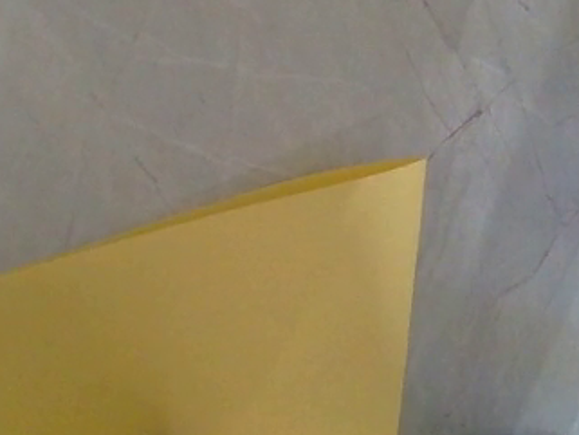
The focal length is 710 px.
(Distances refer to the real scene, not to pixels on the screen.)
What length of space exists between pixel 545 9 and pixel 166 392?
11.1cm

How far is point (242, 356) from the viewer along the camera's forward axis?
0.097 metres

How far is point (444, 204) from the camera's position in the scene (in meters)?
0.135

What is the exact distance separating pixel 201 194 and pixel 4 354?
31mm

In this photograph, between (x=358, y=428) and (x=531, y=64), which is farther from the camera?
(x=531, y=64)

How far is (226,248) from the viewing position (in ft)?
0.298

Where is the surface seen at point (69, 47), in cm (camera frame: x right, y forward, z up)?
(-2.2, 6.9, 1.7)

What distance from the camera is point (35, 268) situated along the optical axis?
0.231ft

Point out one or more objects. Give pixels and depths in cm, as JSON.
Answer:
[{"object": "paper", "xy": [193, 331], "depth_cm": 8.9}]

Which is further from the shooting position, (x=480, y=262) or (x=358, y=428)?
(x=480, y=262)

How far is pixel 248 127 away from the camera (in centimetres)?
9.2

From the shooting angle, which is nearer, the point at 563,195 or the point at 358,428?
the point at 358,428

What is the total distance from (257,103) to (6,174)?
3.6 cm

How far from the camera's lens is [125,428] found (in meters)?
0.084

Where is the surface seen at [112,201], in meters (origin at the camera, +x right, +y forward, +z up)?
(-0.020, 0.077, 0.002)

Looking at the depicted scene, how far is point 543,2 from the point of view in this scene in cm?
15.0

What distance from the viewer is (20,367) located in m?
0.071
